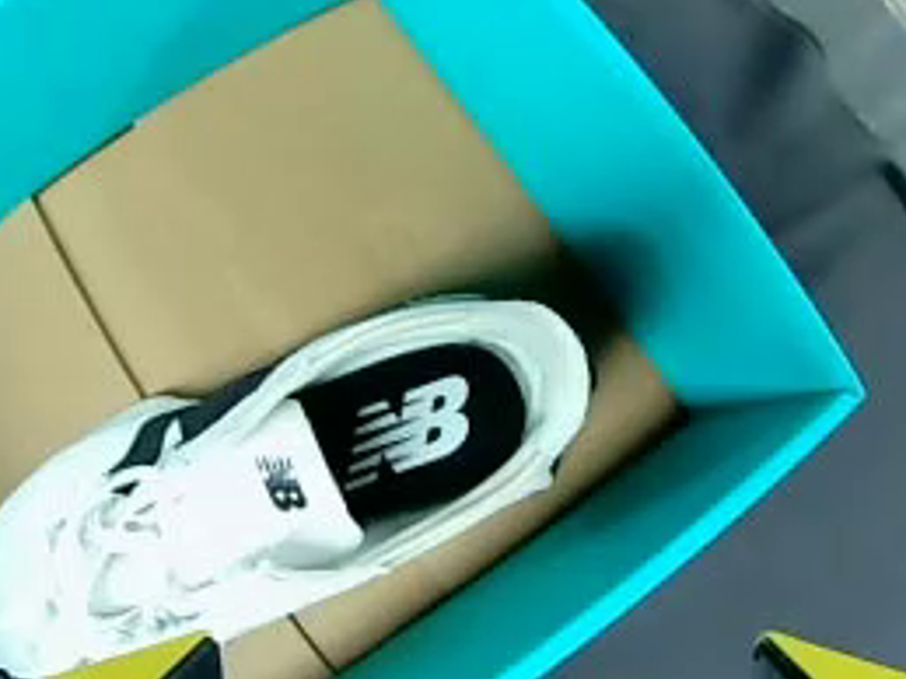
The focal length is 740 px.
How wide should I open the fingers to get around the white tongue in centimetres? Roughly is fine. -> 4
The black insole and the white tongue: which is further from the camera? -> black insole
